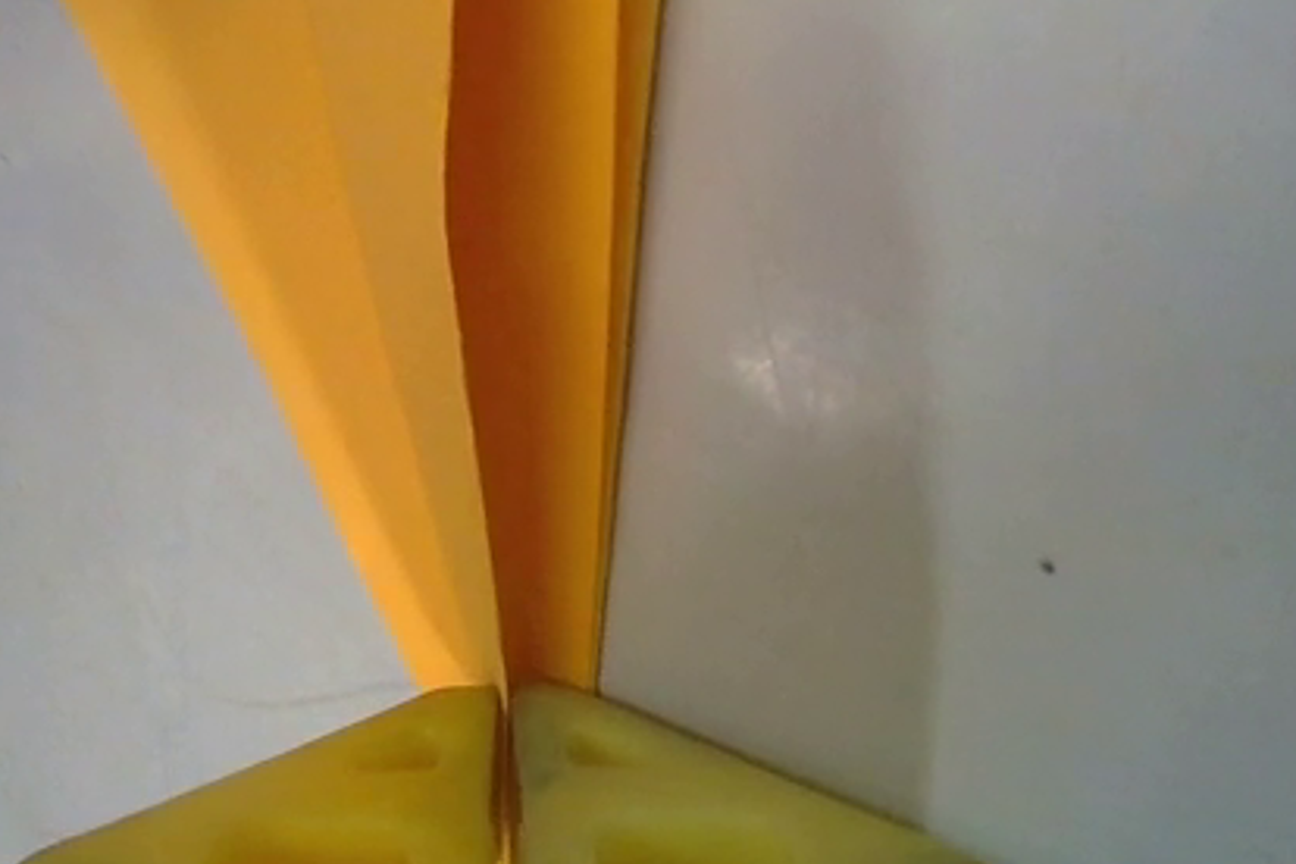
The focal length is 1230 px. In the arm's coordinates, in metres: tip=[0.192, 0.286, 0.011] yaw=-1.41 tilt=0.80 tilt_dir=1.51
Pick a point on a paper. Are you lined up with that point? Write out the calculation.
Paper: at (436, 32)
Where the gripper would land, going straight down: (527, 738)
Offset right in the picture: about -0.006 m
Offset up in the picture: about 0.054 m
Picture right, in the arm's axes = (cos(yaw), sin(yaw)) = (cos(-1.41), sin(-1.41)) = (0.160, -0.987)
Picture up, in the arm's axes = (-sin(yaw), cos(yaw)) = (0.987, 0.160)
Move = offset right * picture right + offset up * picture up = -0.006 * (0.160, -0.987) + 0.054 * (0.987, 0.160) = (0.052, 0.015) m
Target = tip + move = (0.192, 0.286) + (0.052, 0.015) = (0.244, 0.301) m
Length of the move = sqrt(0.052^2 + 0.015^2) = 0.054 m
Lined up (within 0.02 m)? 0.054 >= 0.02, so no
